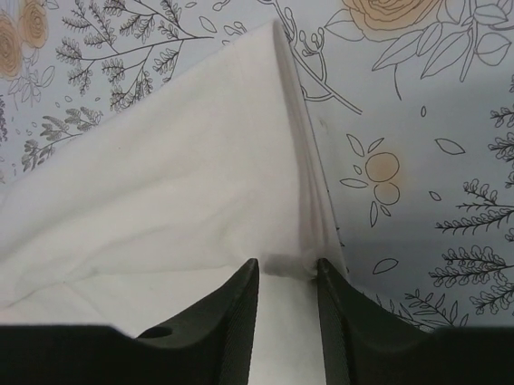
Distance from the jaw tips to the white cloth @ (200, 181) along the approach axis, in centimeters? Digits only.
4.5
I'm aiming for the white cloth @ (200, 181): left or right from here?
left
